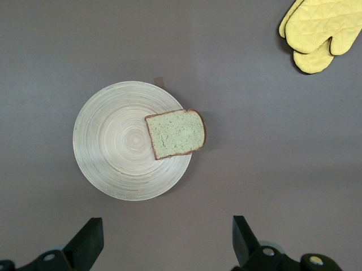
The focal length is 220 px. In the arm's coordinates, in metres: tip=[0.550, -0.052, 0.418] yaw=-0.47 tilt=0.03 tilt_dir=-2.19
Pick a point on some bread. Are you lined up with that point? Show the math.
Bread: pixel (176, 133)
Spot straight below the gripper: (179, 146)
Offset right in the image ≈ -0.006 m
Offset up in the image ≈ 0.032 m
Image right, in the arm's axes = (cos(yaw), sin(yaw)) = (cos(-0.47), sin(-0.47)) = (0.892, -0.453)
Image up, in the arm's axes = (-sin(yaw), cos(yaw)) = (0.453, 0.892)
Move = offset right * image right + offset up * image up = -0.006 * (0.892, -0.453) + 0.032 * (0.453, 0.892) = (0.009, 0.031) m
Target = tip + move = (0.550, -0.052) + (0.009, 0.031) = (0.559, -0.021) m
Length of the move = sqrt(0.009^2 + 0.031^2) = 0.032 m
Lined up (within 0.02 m)? 0.032 >= 0.02, so no
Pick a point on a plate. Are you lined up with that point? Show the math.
Plate: pixel (110, 152)
Spot straight below the gripper: (179, 146)
Offset right in the image ≈ -0.182 m
Offset up in the image ≈ -0.019 m
Image right, in the arm's axes = (cos(yaw), sin(yaw)) = (cos(-0.47), sin(-0.47)) = (0.892, -0.453)
Image up, in the arm's axes = (-sin(yaw), cos(yaw)) = (0.453, 0.892)
Move = offset right * image right + offset up * image up = -0.182 * (0.892, -0.453) + (-0.019) * (0.453, 0.892) = (-0.171, 0.065) m
Target = tip + move = (0.550, -0.052) + (-0.171, 0.065) = (0.379, 0.013) m
Length of the move = sqrt((-0.171)^2 + 0.065^2) = 0.183 m
Lined up (within 0.02 m)? 0.183 >= 0.02, so no
